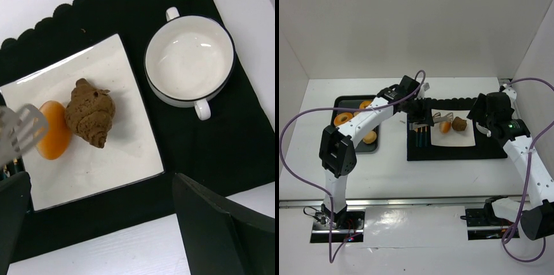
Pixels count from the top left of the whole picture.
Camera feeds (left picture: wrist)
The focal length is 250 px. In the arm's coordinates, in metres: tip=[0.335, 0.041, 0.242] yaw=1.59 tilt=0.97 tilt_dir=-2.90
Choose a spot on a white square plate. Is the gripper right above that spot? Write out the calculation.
White square plate: at (110, 168)
Where the gripper would land: (151, 169)
Offset right in the picture ≈ -0.059 m
Offset up in the picture ≈ 0.000 m
Picture right, in the arm's axes = (cos(yaw), sin(yaw)) = (cos(1.59), sin(1.59)) = (-0.019, 1.000)
Picture up, in the arm's axes = (-sin(yaw), cos(yaw)) = (-1.000, -0.019)
Move = offset right × picture right + offset up × picture up = -0.059 × (-0.019, 1.000) + 0.000 × (-1.000, -0.019) = (0.001, -0.059) m
Goal = tip + move = (0.335, 0.041) + (0.001, -0.059) = (0.336, -0.018) m
Distance to move = √(0.001² + (-0.059)²) = 0.059 m
Lined up (within 0.02 m)? 0.059 ≥ 0.02, so no
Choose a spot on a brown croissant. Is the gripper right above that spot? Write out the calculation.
Brown croissant: at (90, 113)
Where the gripper would land: (151, 169)
Offset right in the picture ≈ -0.069 m
Offset up in the picture ≈ 0.071 m
Picture right, in the arm's axes = (cos(yaw), sin(yaw)) = (cos(1.59), sin(1.59)) = (-0.019, 1.000)
Picture up, in the arm's axes = (-sin(yaw), cos(yaw)) = (-1.000, -0.019)
Move = offset right × picture right + offset up × picture up = -0.069 × (-0.019, 1.000) + 0.071 × (-1.000, -0.019) = (-0.070, -0.070) m
Goal = tip + move = (0.335, 0.041) + (-0.070, -0.070) = (0.265, -0.029) m
Distance to move = √((-0.070)² + (-0.070)²) = 0.099 m
Lined up (within 0.02 m)? 0.099 ≥ 0.02, so no
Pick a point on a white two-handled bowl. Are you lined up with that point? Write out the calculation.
White two-handled bowl: at (190, 60)
Where the gripper would land: (151, 169)
Offset right in the picture ≈ 0.054 m
Offset up in the picture ≈ 0.147 m
Picture right, in the arm's axes = (cos(yaw), sin(yaw)) = (cos(1.59), sin(1.59)) = (-0.019, 1.000)
Picture up, in the arm's axes = (-sin(yaw), cos(yaw)) = (-1.000, -0.019)
Move = offset right × picture right + offset up × picture up = 0.054 × (-0.019, 1.000) + 0.147 × (-1.000, -0.019) = (-0.148, 0.051) m
Goal = tip + move = (0.335, 0.041) + (-0.148, 0.051) = (0.187, 0.092) m
Distance to move = √((-0.148)² + 0.051²) = 0.157 m
Lined up (within 0.02 m)? 0.157 ≥ 0.02, so no
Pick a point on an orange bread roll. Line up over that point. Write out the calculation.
Orange bread roll: at (54, 139)
Where the gripper would land: (151, 169)
Offset right in the picture ≈ -0.130 m
Offset up in the picture ≈ 0.042 m
Picture right, in the arm's axes = (cos(yaw), sin(yaw)) = (cos(1.59), sin(1.59)) = (-0.019, 1.000)
Picture up, in the arm's axes = (-sin(yaw), cos(yaw)) = (-1.000, -0.019)
Move = offset right × picture right + offset up × picture up = -0.130 × (-0.019, 1.000) + 0.042 × (-1.000, -0.019) = (-0.040, -0.131) m
Goal = tip + move = (0.335, 0.041) + (-0.040, -0.131) = (0.295, -0.090) m
Distance to move = √((-0.040)² + (-0.131)²) = 0.137 m
Already lined up (within 0.02 m)? 0.137 ≥ 0.02, so no
